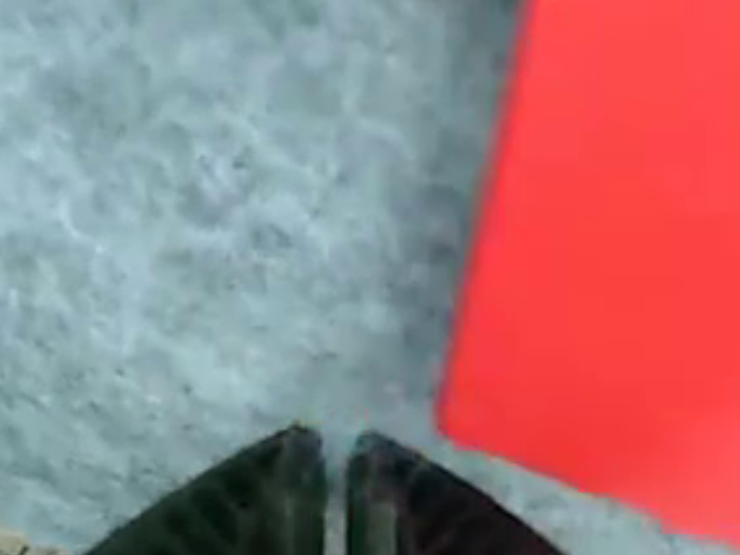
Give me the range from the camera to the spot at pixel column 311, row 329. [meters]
0.120 m
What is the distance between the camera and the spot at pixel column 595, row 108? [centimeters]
8.7 cm
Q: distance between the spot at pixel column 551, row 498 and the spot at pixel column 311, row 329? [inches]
1.2 in
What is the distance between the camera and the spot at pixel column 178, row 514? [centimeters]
10.6 cm
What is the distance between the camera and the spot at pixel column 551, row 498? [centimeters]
12.2 cm
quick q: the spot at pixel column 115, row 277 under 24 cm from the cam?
Yes
